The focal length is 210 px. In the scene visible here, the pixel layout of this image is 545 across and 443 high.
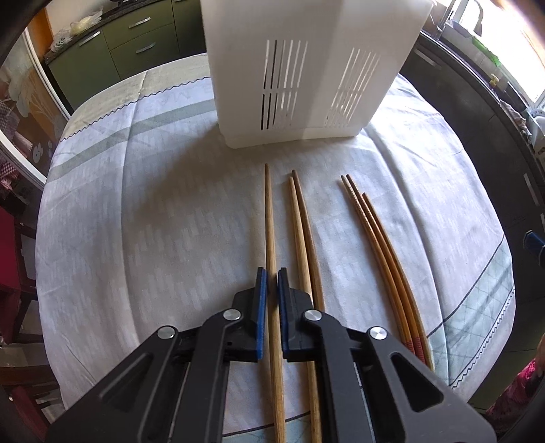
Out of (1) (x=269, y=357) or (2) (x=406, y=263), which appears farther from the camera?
(2) (x=406, y=263)

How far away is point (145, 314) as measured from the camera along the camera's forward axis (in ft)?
0.38

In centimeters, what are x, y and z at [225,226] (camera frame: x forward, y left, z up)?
(14.2, 3.1, -0.2)

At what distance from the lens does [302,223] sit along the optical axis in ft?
0.48

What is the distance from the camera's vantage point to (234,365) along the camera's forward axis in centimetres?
11.0

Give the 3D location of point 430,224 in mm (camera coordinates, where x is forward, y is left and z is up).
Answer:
(155, -149, -1)

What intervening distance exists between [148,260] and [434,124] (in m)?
0.39

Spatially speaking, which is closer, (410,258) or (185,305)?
(185,305)

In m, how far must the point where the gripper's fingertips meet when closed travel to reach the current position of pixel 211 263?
0.04

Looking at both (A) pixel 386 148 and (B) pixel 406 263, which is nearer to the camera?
(B) pixel 406 263

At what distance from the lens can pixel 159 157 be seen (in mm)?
158

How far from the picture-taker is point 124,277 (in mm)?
122

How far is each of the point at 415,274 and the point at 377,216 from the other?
2.35 inches

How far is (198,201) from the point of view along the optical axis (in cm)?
14.7

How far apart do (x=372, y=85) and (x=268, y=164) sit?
105 millimetres

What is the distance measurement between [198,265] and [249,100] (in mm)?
113

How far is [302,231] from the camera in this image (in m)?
0.14

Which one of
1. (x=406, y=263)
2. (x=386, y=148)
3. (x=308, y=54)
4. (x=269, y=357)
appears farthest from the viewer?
(x=386, y=148)

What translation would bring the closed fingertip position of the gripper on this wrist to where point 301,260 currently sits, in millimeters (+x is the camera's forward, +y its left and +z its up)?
(4, -20, 10)

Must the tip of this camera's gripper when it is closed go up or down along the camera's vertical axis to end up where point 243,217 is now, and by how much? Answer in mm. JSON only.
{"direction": "up", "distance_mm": 39}

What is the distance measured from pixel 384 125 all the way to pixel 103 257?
0.30m

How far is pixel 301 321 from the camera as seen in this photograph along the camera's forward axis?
0.250 ft

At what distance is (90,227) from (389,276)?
0.25 meters

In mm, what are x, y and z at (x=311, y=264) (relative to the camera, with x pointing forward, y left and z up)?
(135, -27, -27)

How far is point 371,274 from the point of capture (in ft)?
0.45

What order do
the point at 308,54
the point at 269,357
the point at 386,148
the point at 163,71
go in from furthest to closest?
the point at 163,71
the point at 386,148
the point at 269,357
the point at 308,54

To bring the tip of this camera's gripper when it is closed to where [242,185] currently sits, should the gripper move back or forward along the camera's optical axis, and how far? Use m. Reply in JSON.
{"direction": "forward", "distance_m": 0.023}
